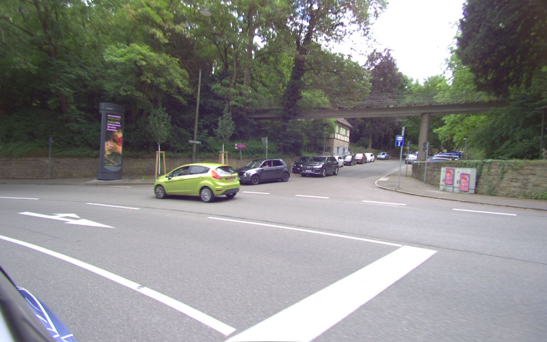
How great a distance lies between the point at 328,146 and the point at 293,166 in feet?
62.3

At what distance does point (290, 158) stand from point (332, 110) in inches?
300

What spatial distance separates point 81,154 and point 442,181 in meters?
24.9

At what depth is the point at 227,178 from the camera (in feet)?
33.4

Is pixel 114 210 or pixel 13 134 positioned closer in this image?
pixel 114 210

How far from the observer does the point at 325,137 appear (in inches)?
1649

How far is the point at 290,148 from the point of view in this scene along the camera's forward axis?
34.7 m

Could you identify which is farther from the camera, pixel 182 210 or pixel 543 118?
pixel 543 118

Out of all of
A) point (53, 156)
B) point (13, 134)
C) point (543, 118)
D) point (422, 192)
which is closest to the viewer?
point (422, 192)

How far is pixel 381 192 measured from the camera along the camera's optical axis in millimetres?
15066

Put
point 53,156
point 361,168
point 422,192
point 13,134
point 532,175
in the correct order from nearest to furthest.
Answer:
point 532,175, point 422,192, point 53,156, point 13,134, point 361,168

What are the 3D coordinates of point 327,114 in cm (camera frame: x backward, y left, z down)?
(-3168, -648, -603)

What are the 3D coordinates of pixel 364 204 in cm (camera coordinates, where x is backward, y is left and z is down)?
(-989, -331, 115)

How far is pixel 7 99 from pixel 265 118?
23.7 metres

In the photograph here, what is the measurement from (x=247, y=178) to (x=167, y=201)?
3370 millimetres

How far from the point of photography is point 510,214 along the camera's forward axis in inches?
303

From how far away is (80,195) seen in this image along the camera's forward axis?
44.3ft

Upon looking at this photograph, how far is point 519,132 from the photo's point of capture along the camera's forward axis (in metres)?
17.3

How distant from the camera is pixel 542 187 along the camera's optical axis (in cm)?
1171

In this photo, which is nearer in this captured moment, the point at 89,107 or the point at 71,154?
the point at 71,154

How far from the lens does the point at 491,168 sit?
13.9 m

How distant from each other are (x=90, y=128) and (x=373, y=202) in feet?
74.2

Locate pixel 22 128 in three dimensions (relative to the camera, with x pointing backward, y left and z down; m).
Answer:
(-21.63, 18.78, -3.03)
